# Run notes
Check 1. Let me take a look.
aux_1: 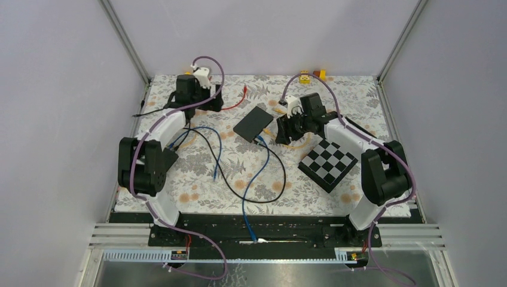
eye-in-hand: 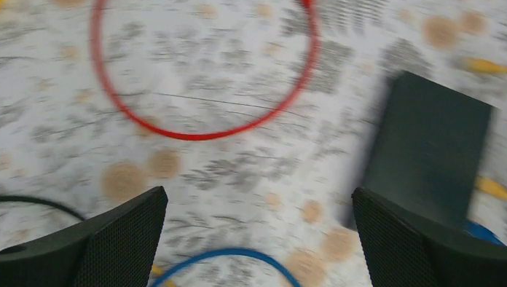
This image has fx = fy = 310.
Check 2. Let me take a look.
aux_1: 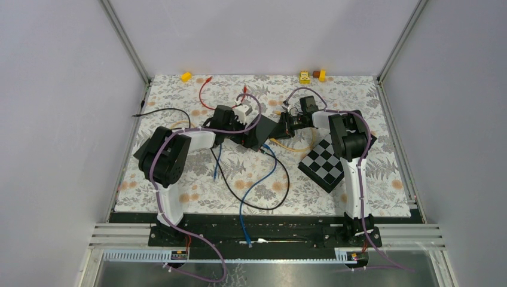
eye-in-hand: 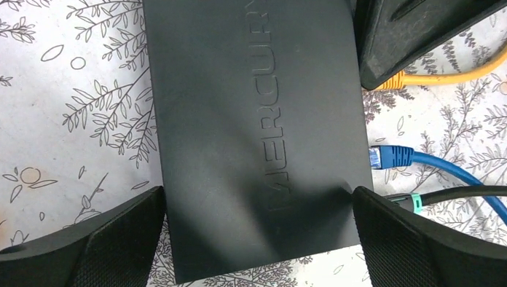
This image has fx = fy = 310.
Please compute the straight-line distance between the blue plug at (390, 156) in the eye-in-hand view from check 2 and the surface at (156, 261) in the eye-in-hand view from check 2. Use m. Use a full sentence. Going straight from the blue plug at (390, 156) in the eye-in-hand view from check 2 to the surface at (156, 261) in the eye-in-hand view from check 2 covers 0.132 m.
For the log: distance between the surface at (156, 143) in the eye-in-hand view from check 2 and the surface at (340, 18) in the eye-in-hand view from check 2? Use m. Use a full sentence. The surface at (156, 143) in the eye-in-hand view from check 2 and the surface at (340, 18) in the eye-in-hand view from check 2 sit about 0.111 m from each other.
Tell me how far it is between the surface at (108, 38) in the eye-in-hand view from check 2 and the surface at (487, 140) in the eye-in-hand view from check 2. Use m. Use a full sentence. The distance separating the surface at (108, 38) in the eye-in-hand view from check 2 and the surface at (487, 140) in the eye-in-hand view from check 2 is roughly 0.239 m.
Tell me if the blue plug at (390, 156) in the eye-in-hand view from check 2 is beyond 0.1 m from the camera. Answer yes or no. Yes.
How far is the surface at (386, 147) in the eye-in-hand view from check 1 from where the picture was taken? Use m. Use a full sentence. The distance from the camera to the surface at (386, 147) in the eye-in-hand view from check 1 is 0.280 m.
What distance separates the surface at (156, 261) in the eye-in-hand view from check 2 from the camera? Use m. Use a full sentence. In camera coordinates, the surface at (156, 261) in the eye-in-hand view from check 2 has a depth of 0.152 m.
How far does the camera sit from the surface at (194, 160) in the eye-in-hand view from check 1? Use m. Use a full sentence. Looking through the camera, the surface at (194, 160) in the eye-in-hand view from check 1 is about 0.294 m away.
